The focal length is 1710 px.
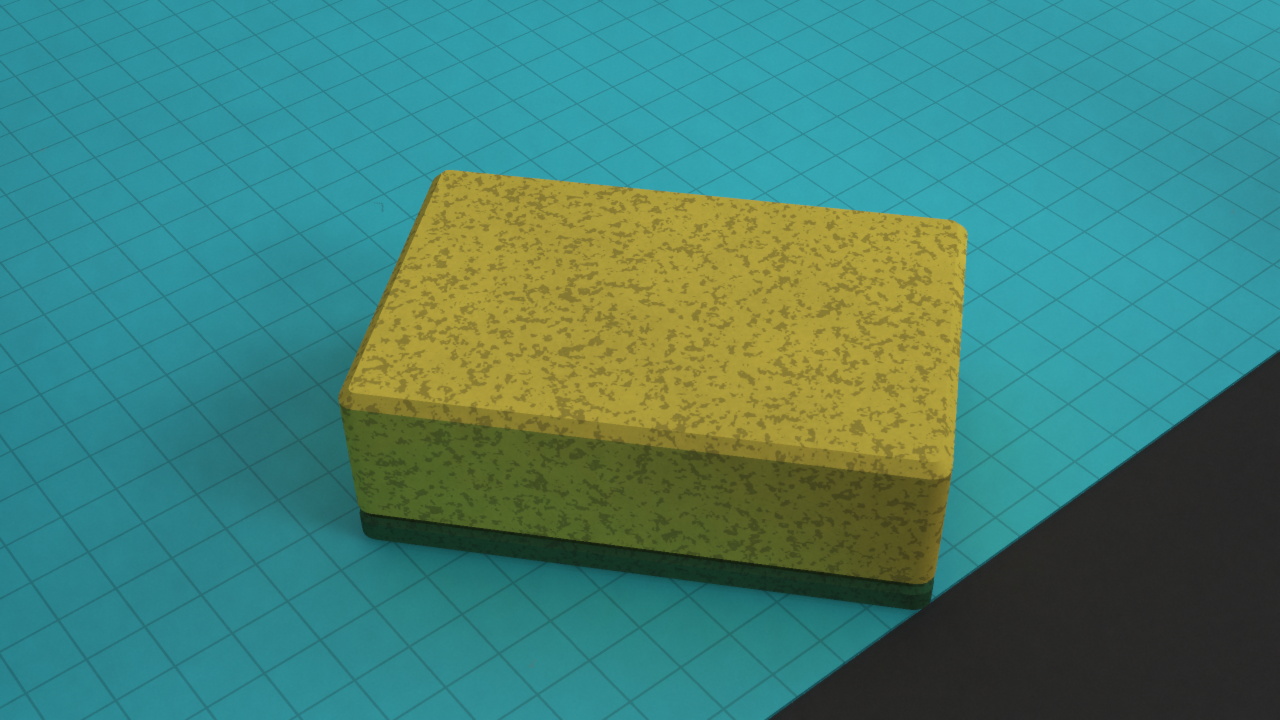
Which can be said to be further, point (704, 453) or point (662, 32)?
point (662, 32)

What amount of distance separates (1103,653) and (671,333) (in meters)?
0.09

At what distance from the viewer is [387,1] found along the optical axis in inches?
17.57

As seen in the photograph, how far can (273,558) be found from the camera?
30.8 centimetres

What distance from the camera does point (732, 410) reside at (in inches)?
11.14

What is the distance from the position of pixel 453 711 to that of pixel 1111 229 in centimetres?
18.4

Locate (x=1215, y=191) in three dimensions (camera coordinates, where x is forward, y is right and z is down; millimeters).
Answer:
(383, 129, -38)

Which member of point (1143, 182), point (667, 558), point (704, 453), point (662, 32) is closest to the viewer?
point (704, 453)

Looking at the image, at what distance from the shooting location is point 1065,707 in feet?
0.93

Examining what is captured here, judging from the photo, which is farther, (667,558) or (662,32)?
(662,32)

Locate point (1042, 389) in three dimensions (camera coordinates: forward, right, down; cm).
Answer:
(33.7, 7.9, 0.6)

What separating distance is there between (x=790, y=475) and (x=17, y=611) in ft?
0.45

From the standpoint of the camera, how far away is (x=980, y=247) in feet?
1.21

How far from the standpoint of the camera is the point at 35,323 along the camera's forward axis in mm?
355

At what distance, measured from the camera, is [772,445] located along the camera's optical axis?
0.28m

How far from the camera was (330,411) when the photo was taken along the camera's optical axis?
1.100ft

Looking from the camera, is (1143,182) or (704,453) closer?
(704,453)

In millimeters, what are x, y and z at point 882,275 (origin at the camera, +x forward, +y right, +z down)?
(308, 44, -15)

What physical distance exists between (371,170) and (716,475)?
147 millimetres

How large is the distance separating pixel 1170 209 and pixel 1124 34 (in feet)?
0.23

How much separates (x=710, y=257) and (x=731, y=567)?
0.06 meters

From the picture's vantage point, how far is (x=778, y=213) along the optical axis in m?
0.32

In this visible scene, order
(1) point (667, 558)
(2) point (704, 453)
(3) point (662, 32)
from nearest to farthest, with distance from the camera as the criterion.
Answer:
(2) point (704, 453) → (1) point (667, 558) → (3) point (662, 32)
